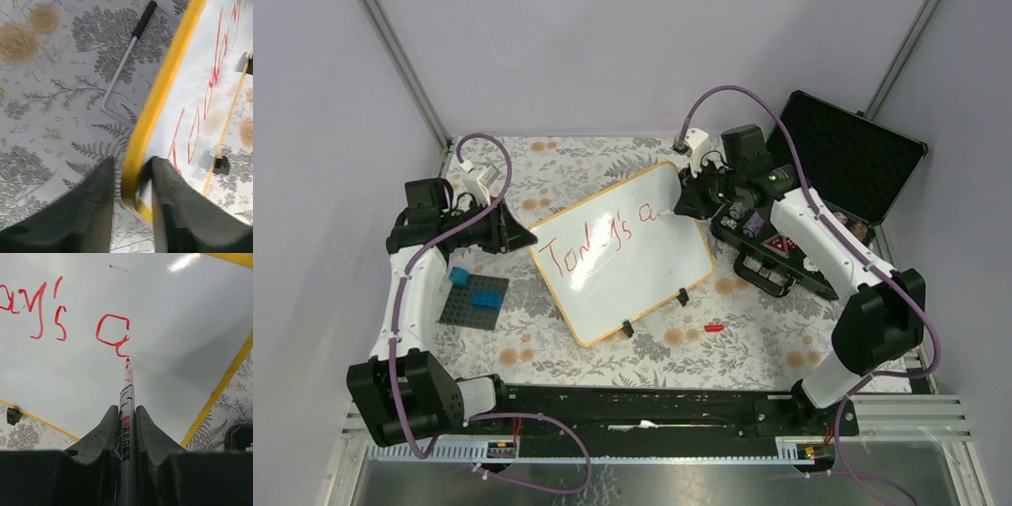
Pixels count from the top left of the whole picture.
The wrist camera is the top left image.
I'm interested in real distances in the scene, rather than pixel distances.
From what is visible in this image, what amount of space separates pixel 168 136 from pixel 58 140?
197mm

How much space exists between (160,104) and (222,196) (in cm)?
33.3

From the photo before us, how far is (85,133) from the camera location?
35.5 centimetres

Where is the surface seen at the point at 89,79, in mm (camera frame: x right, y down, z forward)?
(-39, -50, 362)

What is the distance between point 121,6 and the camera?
39.0 cm

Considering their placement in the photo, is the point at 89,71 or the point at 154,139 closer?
the point at 154,139

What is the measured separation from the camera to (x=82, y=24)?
364mm

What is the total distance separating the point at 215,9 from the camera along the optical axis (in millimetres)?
182

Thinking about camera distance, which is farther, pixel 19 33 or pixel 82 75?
pixel 82 75

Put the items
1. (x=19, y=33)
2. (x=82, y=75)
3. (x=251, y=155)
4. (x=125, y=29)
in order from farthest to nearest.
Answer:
(x=251, y=155) → (x=125, y=29) → (x=82, y=75) → (x=19, y=33)

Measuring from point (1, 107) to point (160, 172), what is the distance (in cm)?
23.9

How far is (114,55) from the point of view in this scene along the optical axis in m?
0.379

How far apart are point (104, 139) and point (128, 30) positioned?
129mm

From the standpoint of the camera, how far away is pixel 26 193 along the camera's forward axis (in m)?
0.321

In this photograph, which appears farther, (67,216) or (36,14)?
(36,14)

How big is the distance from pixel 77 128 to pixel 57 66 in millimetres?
66

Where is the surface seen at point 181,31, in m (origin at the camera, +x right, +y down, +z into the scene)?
(0.024, -0.042, 0.150)

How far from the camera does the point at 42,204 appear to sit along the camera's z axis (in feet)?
0.294

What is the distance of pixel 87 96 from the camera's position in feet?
1.180

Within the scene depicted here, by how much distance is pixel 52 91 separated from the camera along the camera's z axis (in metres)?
0.342

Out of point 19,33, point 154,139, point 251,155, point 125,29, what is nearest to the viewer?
point 154,139

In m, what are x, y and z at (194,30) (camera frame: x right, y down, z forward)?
(0.031, -0.044, 0.154)

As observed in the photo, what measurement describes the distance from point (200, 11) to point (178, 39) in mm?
19
